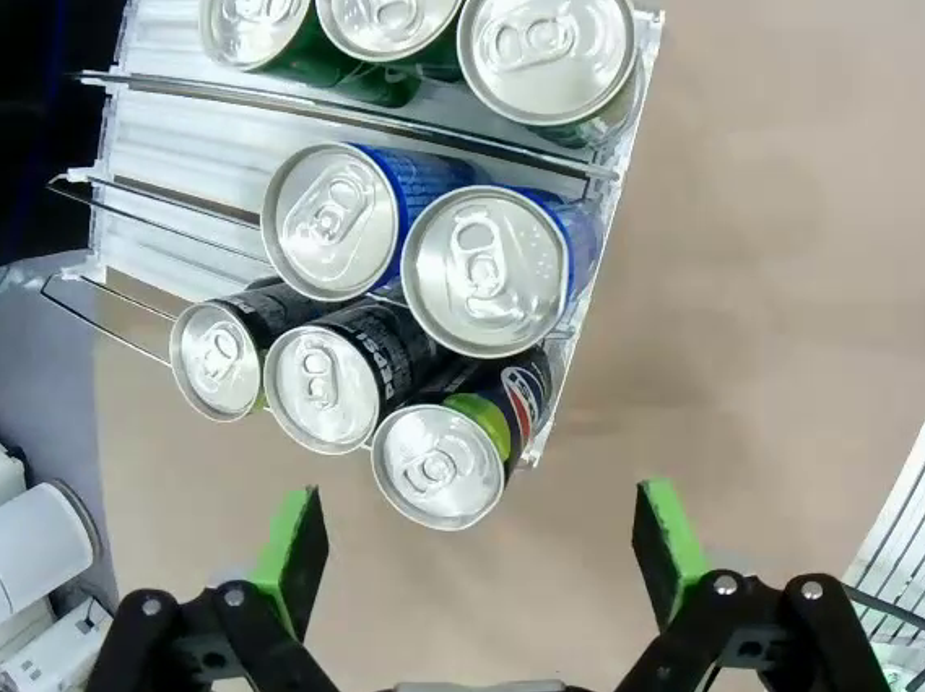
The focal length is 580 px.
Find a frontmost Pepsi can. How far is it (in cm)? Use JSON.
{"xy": [438, 463], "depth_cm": 20.9}
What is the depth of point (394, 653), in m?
0.41
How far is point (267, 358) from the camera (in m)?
0.22
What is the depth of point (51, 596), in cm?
214.5
